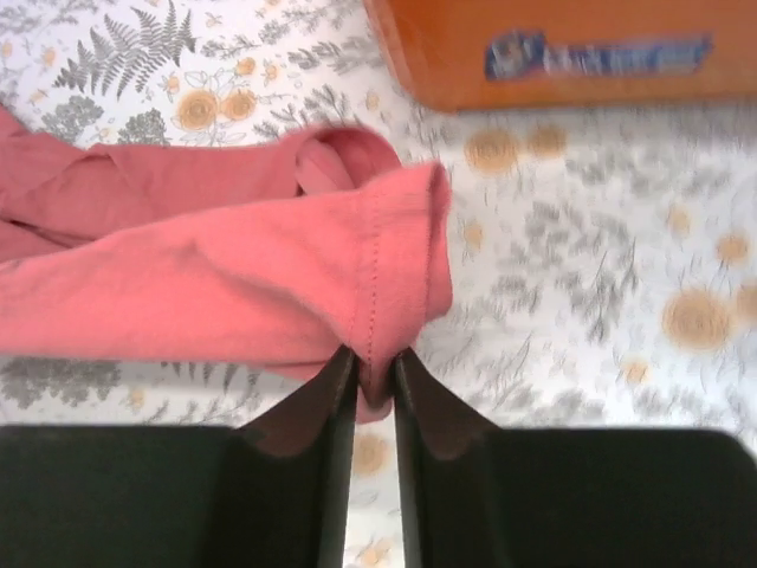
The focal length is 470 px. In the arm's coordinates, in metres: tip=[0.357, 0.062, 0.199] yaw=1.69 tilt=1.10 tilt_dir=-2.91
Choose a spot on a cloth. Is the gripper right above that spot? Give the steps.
Cloth: pixel (272, 255)
Spot straight below the gripper: (374, 349)
Gap right in the picture ≈ -0.044 m
Gap up in the picture ≈ 0.037 m
Picture right, in the arm's axes = (cos(yaw), sin(yaw)) = (cos(1.69), sin(1.69)) = (-0.119, 0.993)
Picture up, in the arm's axes = (-sin(yaw), cos(yaw)) = (-0.993, -0.119)
Move = gap right × picture right + gap up × picture up = -0.044 × (-0.119, 0.993) + 0.037 × (-0.993, -0.119) = (-0.032, -0.048) m
Goal = tip + move = (0.357, 0.062) + (-0.032, -0.048) = (0.325, 0.014) m
Distance to move = √((-0.032)² + (-0.048)²) = 0.058 m
Lined up (within 0.02 m)? 0.058 ≥ 0.02, so no
